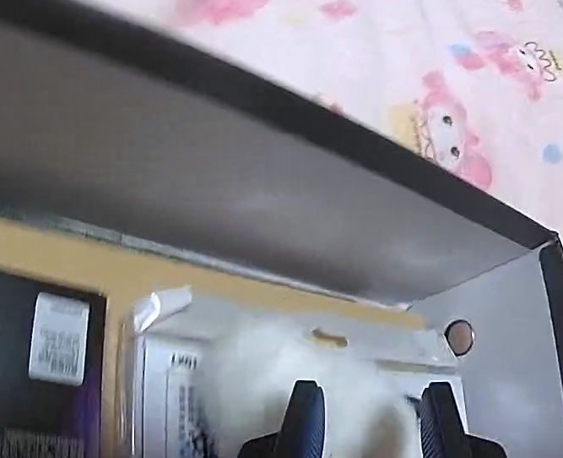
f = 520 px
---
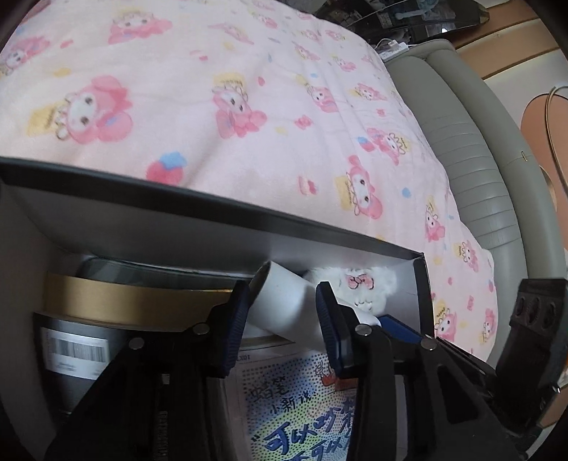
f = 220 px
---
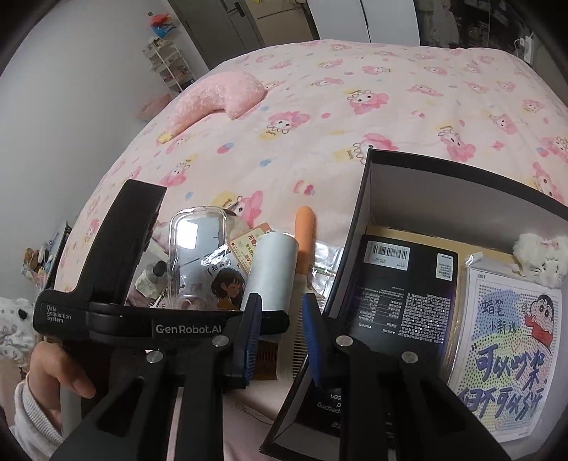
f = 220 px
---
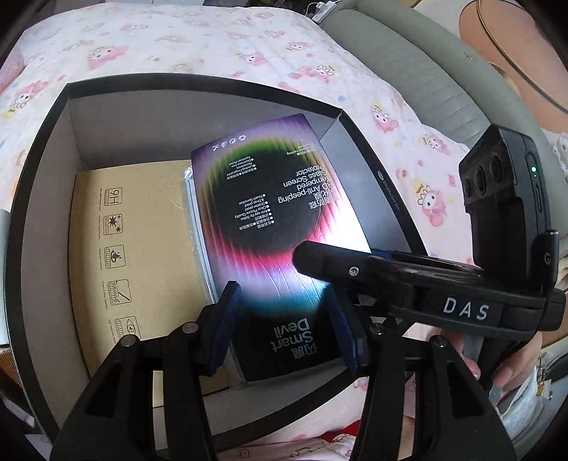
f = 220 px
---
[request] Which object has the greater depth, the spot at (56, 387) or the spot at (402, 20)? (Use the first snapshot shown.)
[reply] the spot at (402, 20)
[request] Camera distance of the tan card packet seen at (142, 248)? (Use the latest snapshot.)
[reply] 144 millimetres
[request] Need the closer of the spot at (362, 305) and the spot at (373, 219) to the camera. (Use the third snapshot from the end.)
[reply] the spot at (362, 305)
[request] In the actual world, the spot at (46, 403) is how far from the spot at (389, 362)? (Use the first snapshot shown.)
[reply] 151 millimetres
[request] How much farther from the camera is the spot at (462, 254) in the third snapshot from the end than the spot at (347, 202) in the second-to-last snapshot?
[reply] 139 millimetres
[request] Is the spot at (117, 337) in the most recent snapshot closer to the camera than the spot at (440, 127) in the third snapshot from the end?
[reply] yes
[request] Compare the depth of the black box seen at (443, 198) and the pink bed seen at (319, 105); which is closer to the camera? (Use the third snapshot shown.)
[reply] the black box
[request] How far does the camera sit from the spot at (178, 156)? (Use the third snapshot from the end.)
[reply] 149 millimetres
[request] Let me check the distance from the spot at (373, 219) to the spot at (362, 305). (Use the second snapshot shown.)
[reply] 136 millimetres
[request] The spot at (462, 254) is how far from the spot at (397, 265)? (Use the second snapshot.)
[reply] 353 millimetres
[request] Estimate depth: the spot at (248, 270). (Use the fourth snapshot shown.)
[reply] 133 millimetres
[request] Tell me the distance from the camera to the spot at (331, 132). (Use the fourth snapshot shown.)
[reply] 252 millimetres
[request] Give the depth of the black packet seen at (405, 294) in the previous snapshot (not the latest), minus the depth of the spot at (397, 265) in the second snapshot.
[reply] -46 millimetres
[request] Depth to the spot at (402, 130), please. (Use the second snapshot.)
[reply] 384 millimetres
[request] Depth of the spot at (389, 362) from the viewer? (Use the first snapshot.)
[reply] 227 millimetres
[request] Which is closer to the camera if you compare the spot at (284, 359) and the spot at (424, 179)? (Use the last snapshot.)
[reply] the spot at (284, 359)
